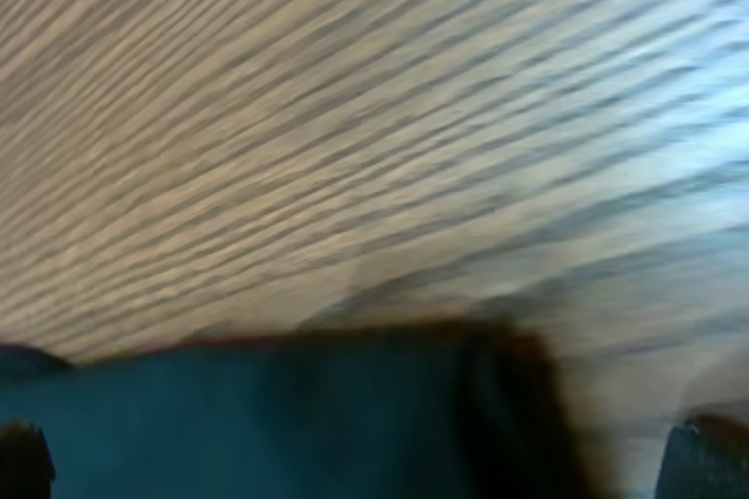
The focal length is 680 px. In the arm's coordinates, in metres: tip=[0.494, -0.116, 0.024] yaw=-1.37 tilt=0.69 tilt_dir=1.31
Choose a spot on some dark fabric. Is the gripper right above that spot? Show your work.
Dark fabric: pixel (334, 460)
Spot straight below the gripper: (439, 400)
Gap right in the picture ≈ -0.023 m
Gap up in the picture ≈ -0.018 m
Picture right, in the arm's axes = (cos(yaw), sin(yaw)) = (cos(-1.37), sin(-1.37)) = (0.199, -0.980)
Picture up, in the arm's axes = (-sin(yaw), cos(yaw)) = (0.980, 0.199)
Move = gap right × picture right + gap up × picture up = -0.023 × (0.199, -0.980) + (-0.018) × (0.980, 0.199) = (-0.022, 0.019) m
Target = tip + move = (0.494, -0.116) + (-0.022, 0.019) = (0.472, -0.097) m
Length of the move = √((-0.022)² + 0.019²) = 0.029 m
Lined up (within 0.02 m)? 0.029 ≥ 0.02, so no
